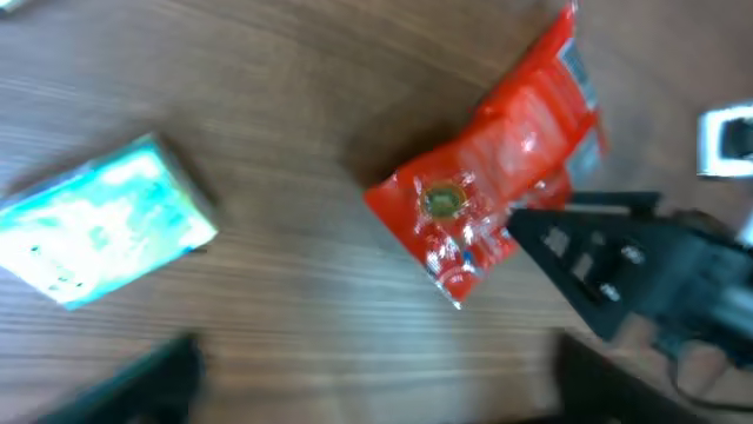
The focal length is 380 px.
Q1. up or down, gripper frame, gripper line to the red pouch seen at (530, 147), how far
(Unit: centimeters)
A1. up by 0.9

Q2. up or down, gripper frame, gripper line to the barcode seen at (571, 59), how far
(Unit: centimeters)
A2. up by 5.6

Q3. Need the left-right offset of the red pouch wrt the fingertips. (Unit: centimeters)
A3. right by 8.9

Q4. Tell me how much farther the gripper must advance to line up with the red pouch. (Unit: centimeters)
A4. 14.5

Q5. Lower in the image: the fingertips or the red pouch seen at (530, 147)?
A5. the fingertips

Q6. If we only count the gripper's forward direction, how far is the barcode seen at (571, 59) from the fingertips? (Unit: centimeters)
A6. 16.3

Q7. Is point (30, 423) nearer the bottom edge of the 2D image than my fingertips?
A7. yes

